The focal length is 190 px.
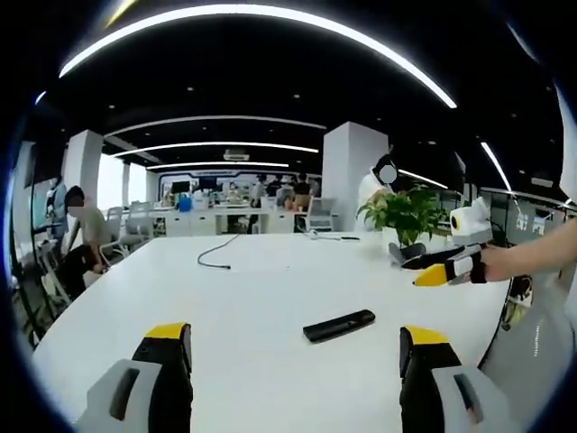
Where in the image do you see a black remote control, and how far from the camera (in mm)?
[338, 326], 314 mm

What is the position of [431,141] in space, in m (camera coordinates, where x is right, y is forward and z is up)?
(2.790, 2.936, 1.925)

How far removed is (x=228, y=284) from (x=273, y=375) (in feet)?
1.05

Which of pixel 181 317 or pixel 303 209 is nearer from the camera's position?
pixel 181 317

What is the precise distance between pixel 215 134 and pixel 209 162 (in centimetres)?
101.4

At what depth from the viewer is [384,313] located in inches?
14.42

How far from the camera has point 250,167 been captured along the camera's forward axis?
489.1cm

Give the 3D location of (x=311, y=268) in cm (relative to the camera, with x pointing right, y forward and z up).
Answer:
(4.4, 63.8, -12.0)

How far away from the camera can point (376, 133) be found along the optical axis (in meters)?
3.01

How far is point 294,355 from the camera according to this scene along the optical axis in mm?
254

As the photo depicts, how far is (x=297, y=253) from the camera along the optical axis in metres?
0.79

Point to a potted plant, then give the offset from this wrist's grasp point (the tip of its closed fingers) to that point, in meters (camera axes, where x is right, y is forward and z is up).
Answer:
(405,212), offset (0.441, 0.569, 0.134)

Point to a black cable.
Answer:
(199, 261)

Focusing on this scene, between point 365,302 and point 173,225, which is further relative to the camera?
point 173,225

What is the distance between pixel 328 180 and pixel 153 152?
15.298ft

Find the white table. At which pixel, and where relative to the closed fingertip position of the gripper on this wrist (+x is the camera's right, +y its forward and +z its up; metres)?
(252, 289), offset (-0.116, 0.349, -0.096)

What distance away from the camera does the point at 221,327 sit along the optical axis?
306 mm

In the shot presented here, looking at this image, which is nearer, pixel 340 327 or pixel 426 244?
pixel 340 327

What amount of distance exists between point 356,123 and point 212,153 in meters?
3.78

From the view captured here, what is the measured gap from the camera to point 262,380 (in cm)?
20.0

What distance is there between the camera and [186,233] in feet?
7.58
